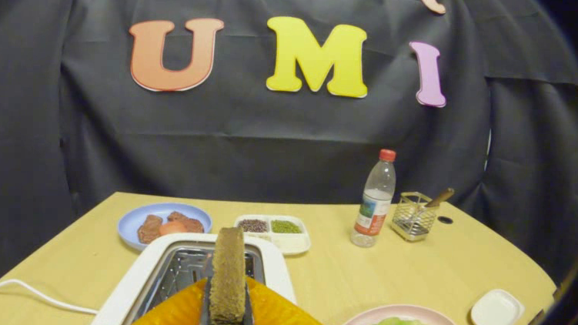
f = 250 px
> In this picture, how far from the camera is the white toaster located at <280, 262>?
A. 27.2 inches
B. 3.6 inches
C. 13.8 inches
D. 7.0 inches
D. 7.0 inches
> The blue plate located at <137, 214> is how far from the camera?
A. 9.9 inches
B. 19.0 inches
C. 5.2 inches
B. 19.0 inches
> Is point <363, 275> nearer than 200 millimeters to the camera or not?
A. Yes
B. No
B. No
